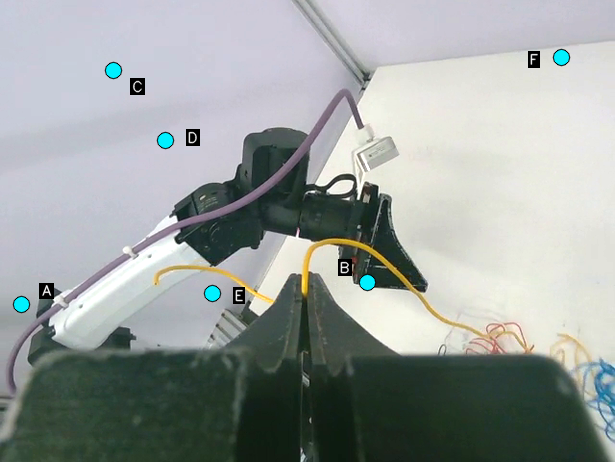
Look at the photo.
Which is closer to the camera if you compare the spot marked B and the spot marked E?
The spot marked B.
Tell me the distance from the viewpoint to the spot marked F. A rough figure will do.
26 inches.
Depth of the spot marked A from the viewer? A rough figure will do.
27 inches.
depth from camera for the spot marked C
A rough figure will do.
26 inches.
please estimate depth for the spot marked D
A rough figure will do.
30 inches.
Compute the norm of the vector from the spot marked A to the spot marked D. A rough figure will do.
16 inches.
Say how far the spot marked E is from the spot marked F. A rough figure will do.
35 inches.
